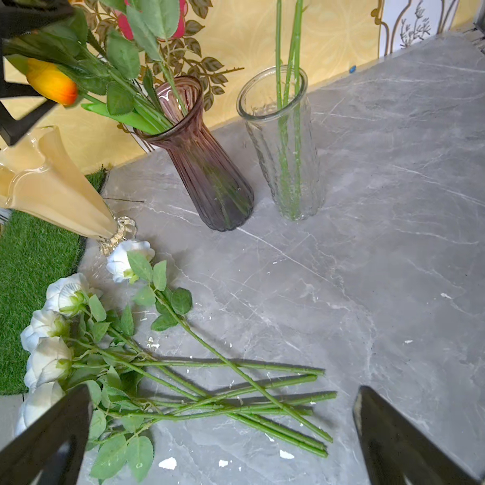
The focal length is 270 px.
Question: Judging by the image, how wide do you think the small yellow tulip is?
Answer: approximately 27 mm

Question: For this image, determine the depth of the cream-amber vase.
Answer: approximately 389 mm

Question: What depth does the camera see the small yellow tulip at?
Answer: approximately 249 mm

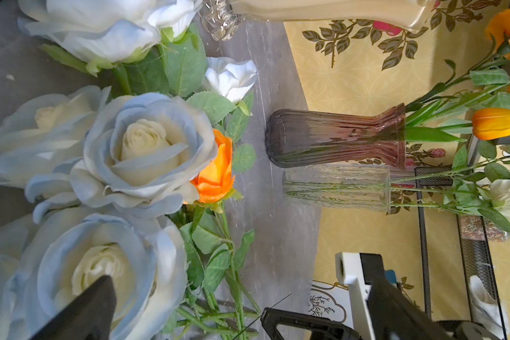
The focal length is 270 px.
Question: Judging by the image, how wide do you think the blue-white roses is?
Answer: approximately 62 mm

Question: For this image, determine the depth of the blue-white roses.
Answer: approximately 149 mm

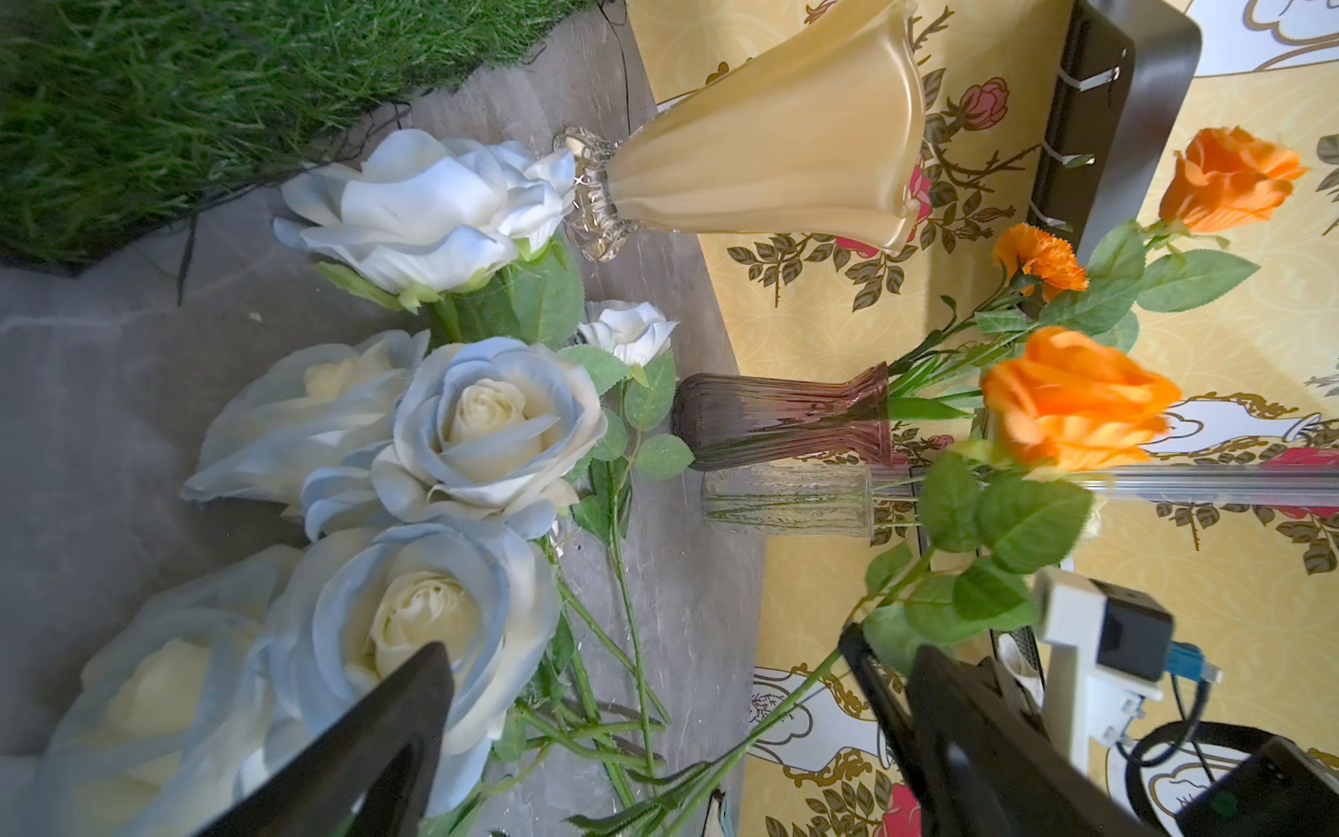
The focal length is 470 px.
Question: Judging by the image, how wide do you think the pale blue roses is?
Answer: approximately 60 mm

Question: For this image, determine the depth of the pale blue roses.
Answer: approximately 167 mm

